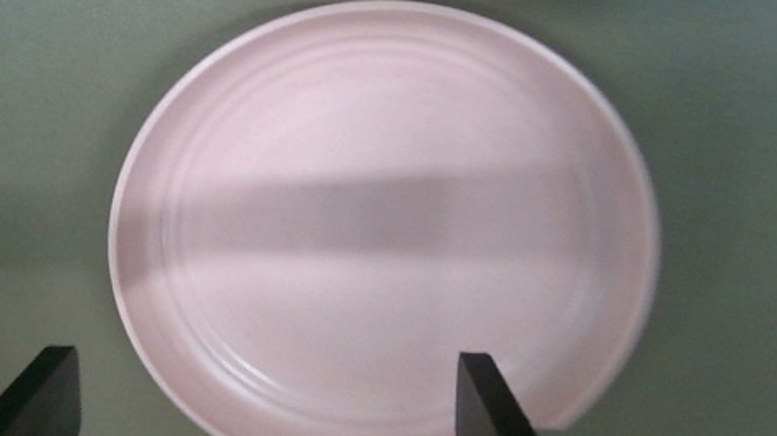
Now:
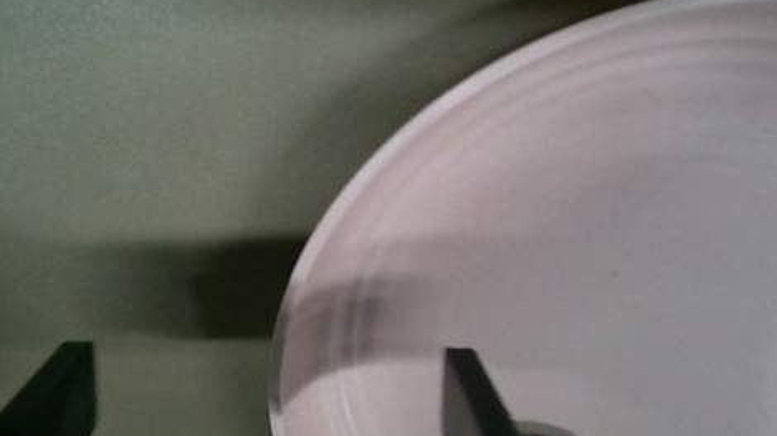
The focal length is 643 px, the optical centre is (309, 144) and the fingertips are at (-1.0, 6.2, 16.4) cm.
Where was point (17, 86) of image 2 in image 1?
out of view
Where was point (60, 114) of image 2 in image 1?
out of view
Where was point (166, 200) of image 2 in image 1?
[49, 148]
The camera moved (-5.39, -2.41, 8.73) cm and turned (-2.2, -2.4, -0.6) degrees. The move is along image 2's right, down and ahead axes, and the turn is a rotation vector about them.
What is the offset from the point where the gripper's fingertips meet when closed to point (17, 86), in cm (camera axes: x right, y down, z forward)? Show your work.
Match in image 1: out of view, so can't triangulate
Depth ≈ 15.9 cm
Right of the camera = (x - centre x) * depth / focal length = (17 - 309) * 15.9 / 643 = -7.2 cm
Down from the camera = (y - centre y) * depth / focal length = (86 - 144) * 15.9 / 643 = -1.4 cm
Offset = (right, down, depth) - fingertips = (-7.2, -1.4, 15.9) - (-1.0, 6.2, 16.4) = (-6.2, -7.6, -0.5) cm
Between the fingers? no
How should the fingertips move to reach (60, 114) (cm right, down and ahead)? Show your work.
Match in image 1: out of view, so can't triangulate
Depth ≈ 16.1 cm
Right of the camera = (x - centre x) * depth / focal length = (60 - 309) * 16.1 / 643 = -6.2 cm
Down from the camera = (y - centre y) * depth / focal length = (114 - 144) * 16.1 / 643 = -0.8 cm
Offset = (right, down, depth) - fingertips = (-6.2, -0.8, 16.1) - (-1.0, 6.2, 16.4) = (-5.2, -7.0, -0.3) cm
Between the fingers? no
